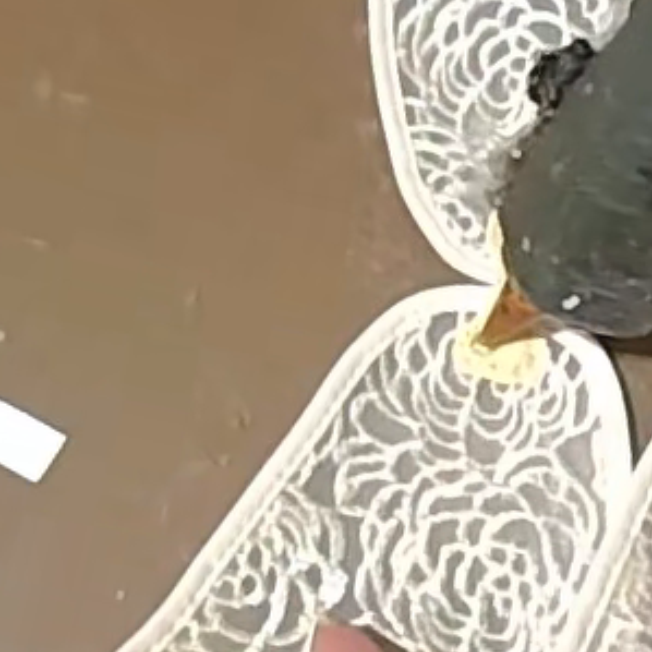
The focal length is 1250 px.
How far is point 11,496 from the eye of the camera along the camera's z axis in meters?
0.290

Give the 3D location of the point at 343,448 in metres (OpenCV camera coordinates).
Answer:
(0.004, 0.028, 0.284)

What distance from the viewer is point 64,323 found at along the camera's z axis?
0.306 m

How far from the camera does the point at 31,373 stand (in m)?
0.300

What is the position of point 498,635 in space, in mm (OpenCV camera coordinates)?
(37, 66, 263)

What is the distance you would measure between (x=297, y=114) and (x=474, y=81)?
0.154 feet

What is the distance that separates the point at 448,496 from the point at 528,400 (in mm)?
30

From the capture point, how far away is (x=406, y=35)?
12.84 inches

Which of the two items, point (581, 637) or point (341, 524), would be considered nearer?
point (581, 637)

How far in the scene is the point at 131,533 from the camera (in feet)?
0.926

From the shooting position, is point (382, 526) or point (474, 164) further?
point (474, 164)

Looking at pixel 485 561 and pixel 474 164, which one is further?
pixel 474 164

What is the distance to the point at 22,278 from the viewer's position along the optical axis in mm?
312

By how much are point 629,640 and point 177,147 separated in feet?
0.543

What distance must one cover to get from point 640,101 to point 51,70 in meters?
0.174

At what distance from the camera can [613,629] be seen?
0.252 m

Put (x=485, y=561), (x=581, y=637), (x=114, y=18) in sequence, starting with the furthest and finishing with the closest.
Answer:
(x=114, y=18) → (x=485, y=561) → (x=581, y=637)

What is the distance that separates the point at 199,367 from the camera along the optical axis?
29.9 centimetres

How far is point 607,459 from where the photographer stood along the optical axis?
0.277 metres

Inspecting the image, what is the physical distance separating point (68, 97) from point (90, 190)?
2.8 cm

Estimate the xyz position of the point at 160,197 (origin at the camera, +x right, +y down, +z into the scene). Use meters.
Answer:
(-0.042, -0.032, 0.319)

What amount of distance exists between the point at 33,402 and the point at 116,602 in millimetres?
52

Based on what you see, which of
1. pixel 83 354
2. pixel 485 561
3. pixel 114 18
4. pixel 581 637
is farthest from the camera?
pixel 114 18
